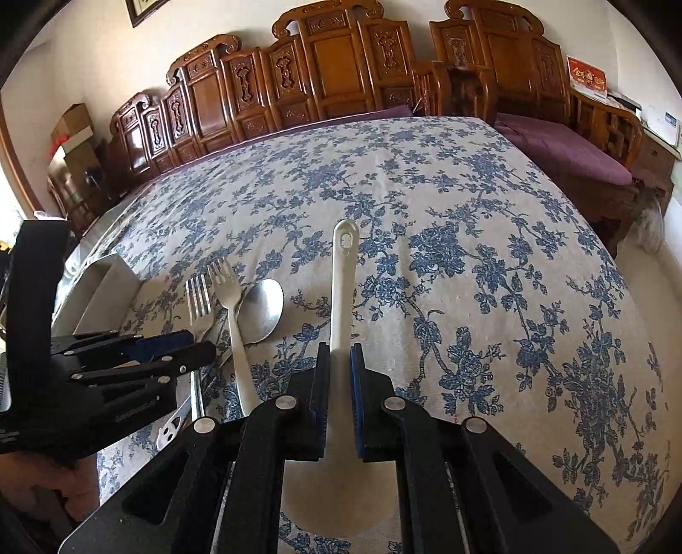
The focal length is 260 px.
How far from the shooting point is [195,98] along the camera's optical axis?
1.001m

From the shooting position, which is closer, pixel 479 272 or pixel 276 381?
pixel 276 381

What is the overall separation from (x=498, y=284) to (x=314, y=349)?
0.471 ft

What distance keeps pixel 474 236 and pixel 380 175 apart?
157mm

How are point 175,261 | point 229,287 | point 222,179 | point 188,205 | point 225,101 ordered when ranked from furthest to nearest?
point 225,101 > point 222,179 > point 188,205 > point 175,261 > point 229,287

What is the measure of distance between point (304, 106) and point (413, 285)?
46.73 inches

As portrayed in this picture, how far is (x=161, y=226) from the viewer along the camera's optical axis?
1.237ft

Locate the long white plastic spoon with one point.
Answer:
[343, 273]

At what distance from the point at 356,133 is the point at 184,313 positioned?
1.450 feet

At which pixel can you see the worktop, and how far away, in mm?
(469, 239), 209 mm

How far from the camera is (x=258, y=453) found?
5.5cm

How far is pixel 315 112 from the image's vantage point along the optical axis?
3.327 ft

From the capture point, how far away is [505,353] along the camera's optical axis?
13.9cm

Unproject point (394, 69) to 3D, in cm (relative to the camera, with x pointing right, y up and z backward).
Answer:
(24.0, 95.2, -83.3)

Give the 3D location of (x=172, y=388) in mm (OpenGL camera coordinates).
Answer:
(-86, -52, -108)

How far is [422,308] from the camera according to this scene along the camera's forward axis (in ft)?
0.574

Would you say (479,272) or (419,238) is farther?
(419,238)

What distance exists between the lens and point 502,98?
0.778 meters

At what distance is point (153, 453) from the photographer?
13.2cm
